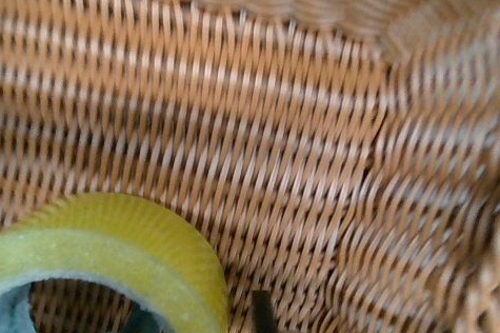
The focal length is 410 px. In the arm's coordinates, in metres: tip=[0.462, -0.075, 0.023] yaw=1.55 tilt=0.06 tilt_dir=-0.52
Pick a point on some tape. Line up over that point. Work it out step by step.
Tape: pixel (92, 248)
Going straight down, the gripper lands at: (204, 313)
Gap right in the picture: about -0.032 m
Gap up in the picture: about 0.038 m
Picture right, in the arm's axes = (cos(yaw), sin(yaw)) = (cos(1.55), sin(1.55)) = (0.021, 1.000)
Picture up, in the arm's axes = (-sin(yaw), cos(yaw)) = (-1.000, 0.021)
Move = gap right * picture right + gap up * picture up = -0.032 * (0.021, 1.000) + 0.038 * (-1.000, 0.021) = (-0.039, -0.031) m
Goal = tip + move = (0.462, -0.075) + (-0.039, -0.031) = (0.423, -0.106) m
Distance to move = sqrt((-0.039)^2 + (-0.031)^2) = 0.050 m
Lined up already (within 0.02 m)? 0.050 >= 0.02, so no
